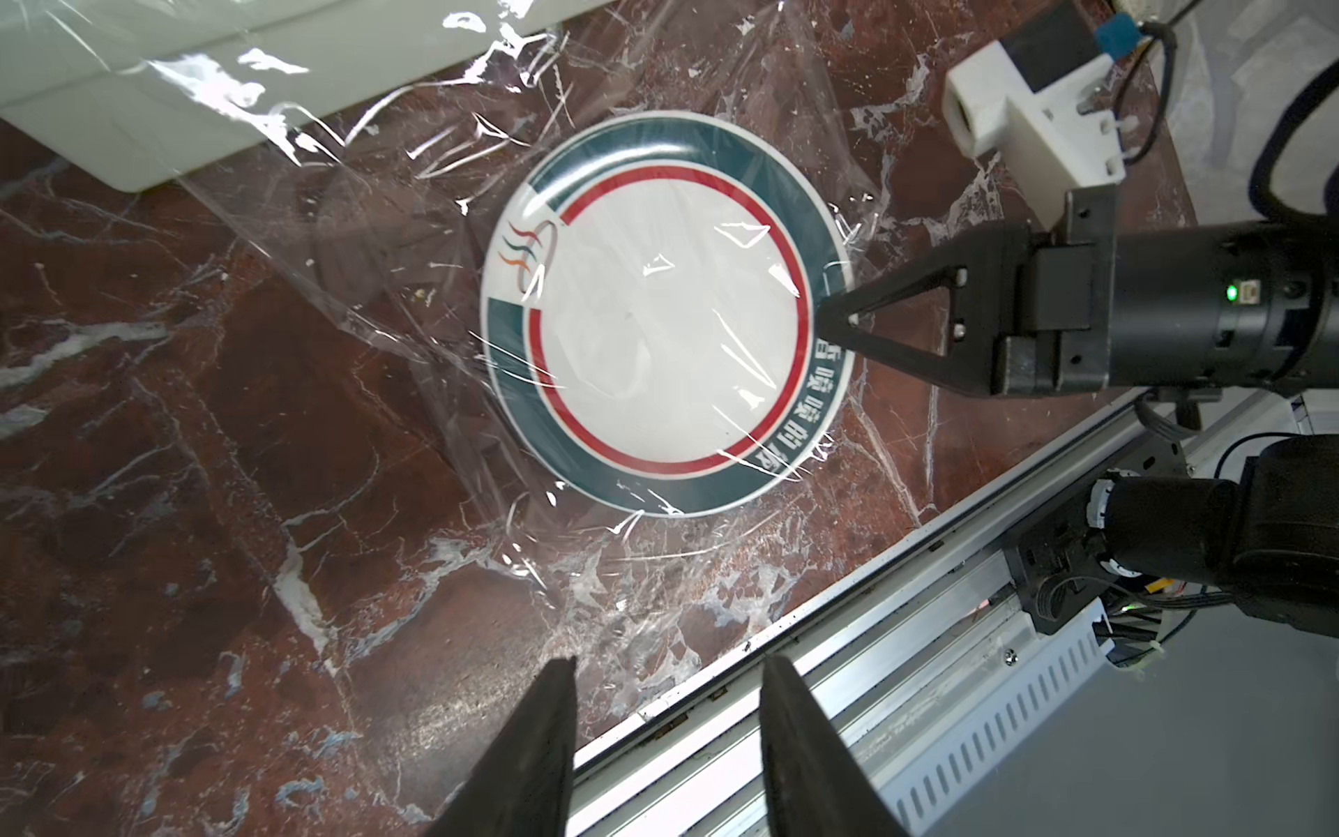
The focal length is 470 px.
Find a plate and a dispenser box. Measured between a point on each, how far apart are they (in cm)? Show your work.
Plate: at (662, 312), depth ≈ 23.9 cm
Dispenser box: at (144, 93), depth ≈ 18.9 cm
Offset across the image ≈ 22.1 cm
Depth offset = 23.9 - 18.9 = 5.0 cm
Total distance = √(offset across the image² + depth offset²) = √(22.1² + 5.0²) = 22.7 cm
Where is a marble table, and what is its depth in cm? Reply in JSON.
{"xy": [180, 506], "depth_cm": 18.4}
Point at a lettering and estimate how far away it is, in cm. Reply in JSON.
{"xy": [811, 404], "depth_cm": 24.6}
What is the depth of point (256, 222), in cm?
19.8
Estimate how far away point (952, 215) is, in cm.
32.8
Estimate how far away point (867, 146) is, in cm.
30.7
